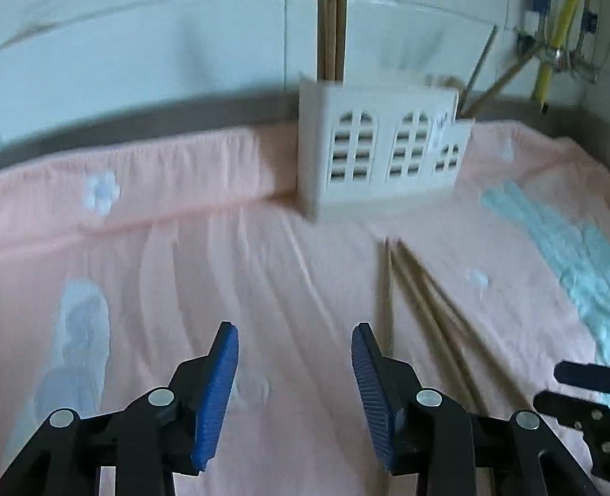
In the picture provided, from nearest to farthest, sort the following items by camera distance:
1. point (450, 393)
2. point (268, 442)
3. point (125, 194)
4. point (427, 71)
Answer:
point (268, 442)
point (450, 393)
point (125, 194)
point (427, 71)

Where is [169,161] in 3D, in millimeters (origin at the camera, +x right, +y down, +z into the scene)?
(-133, -85, 310)

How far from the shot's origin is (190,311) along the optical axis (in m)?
0.25

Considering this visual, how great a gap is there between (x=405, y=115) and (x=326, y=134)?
0.254 ft

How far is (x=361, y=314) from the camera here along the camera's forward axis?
0.26 metres

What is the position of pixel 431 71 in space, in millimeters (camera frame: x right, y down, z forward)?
(166, -229, 382)

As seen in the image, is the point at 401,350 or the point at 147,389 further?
the point at 401,350

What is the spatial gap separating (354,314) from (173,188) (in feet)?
0.69

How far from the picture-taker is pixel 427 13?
0.33 m

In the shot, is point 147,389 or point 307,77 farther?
point 307,77

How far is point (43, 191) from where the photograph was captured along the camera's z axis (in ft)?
0.87

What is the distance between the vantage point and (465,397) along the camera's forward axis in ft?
0.67

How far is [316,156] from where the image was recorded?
305mm

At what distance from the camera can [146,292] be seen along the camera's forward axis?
0.869 feet

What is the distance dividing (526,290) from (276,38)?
35.3 cm

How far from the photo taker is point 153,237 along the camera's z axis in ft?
1.03

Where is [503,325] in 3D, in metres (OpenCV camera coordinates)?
(0.169, 0.066, 0.251)

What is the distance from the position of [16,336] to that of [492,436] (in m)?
0.33

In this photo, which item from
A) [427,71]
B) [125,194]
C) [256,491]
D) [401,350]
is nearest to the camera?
[256,491]

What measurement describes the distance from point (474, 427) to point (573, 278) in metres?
0.34

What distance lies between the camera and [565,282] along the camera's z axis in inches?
11.44

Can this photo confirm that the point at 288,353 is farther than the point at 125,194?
No

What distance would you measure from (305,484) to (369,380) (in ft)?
0.39
